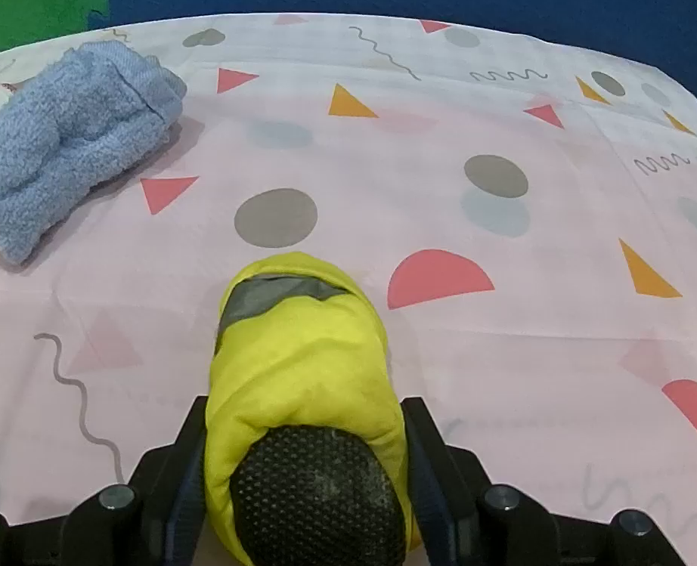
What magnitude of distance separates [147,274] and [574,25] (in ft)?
1.31

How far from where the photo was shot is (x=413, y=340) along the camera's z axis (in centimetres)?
14.4

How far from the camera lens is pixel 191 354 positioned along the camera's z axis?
0.14m

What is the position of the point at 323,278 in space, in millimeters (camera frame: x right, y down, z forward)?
(-7, -1, 122)

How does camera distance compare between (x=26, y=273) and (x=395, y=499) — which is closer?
(x=395, y=499)

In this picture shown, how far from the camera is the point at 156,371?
13.0cm

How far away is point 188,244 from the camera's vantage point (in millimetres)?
165

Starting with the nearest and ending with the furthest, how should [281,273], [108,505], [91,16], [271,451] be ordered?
1. [108,505]
2. [271,451]
3. [281,273]
4. [91,16]

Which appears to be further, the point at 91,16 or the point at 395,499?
the point at 91,16

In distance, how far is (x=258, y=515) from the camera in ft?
0.28

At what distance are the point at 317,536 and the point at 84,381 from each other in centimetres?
8.9

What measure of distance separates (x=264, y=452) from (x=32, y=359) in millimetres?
95

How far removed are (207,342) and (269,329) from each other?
0.132 feet

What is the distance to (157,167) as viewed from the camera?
195 mm

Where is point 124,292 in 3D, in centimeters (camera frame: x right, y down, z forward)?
(-7.8, 0.3, 14.9)

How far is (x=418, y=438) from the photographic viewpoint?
0.10m

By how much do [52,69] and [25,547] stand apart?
0.18 metres

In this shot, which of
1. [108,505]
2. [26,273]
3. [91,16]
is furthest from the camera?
[91,16]

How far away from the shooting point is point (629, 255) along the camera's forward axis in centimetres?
17.9

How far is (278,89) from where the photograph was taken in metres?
0.24

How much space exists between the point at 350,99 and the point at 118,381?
0.19 m

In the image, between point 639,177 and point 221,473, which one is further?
point 639,177

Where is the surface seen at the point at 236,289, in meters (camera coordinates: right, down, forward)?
(-0.030, 0.002, 0.124)
